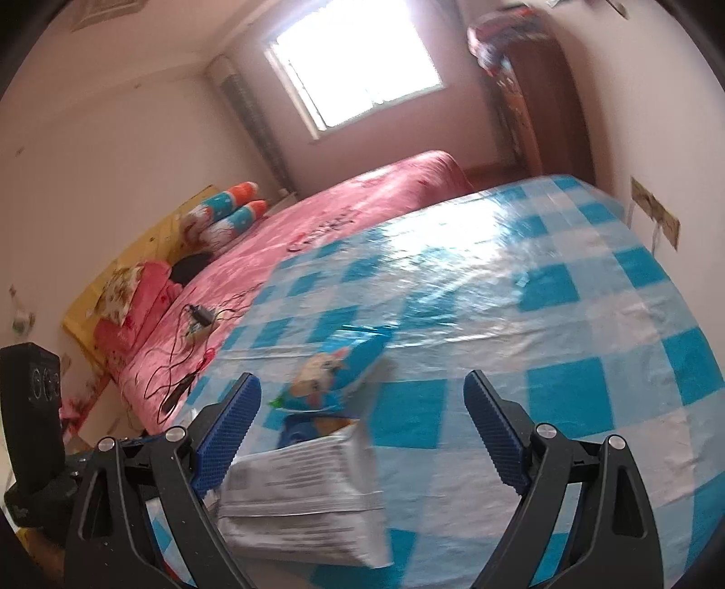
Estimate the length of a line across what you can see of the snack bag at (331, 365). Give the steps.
True size ≈ 4.6 cm
Opposite edges: (316, 352), (357, 387)
Apparent size = √((357 − 316)² + (387 − 352)²) = 54 px
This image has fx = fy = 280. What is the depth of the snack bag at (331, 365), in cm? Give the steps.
Depth = focal length × true size / apparent size = 280 × 4.6 / 54 = 23.9 cm
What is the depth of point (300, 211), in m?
1.667
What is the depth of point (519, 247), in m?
0.269
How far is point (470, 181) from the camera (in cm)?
213.3
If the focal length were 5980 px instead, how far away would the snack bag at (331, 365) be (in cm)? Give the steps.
Depth = focal length × true size / apparent size = 5980 × 4.6 / 54 = 509.4 cm
